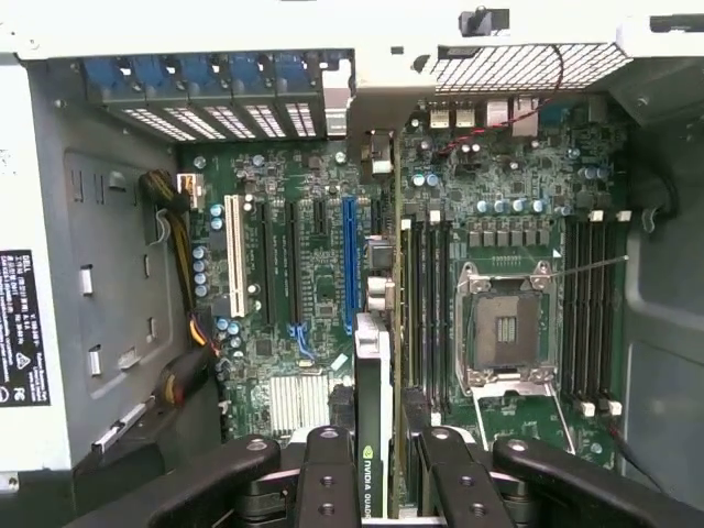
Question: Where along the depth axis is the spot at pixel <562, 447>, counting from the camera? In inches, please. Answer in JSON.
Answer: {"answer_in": 13.3}

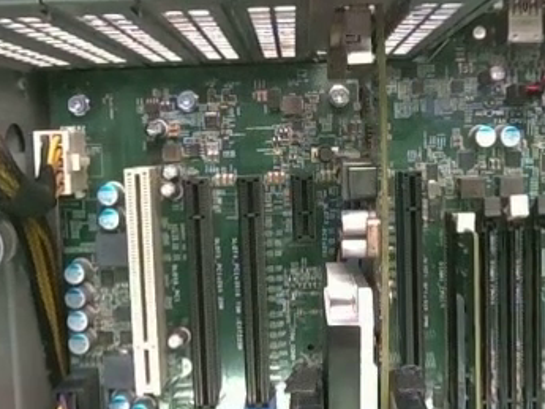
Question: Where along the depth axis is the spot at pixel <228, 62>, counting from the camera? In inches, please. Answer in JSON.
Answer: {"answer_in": 9.2}

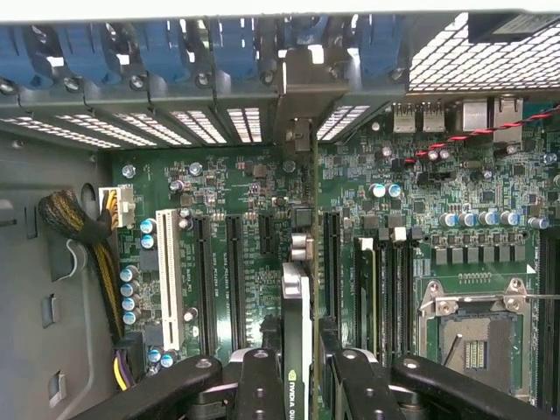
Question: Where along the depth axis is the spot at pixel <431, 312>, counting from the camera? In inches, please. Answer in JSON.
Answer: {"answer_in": 8.9}

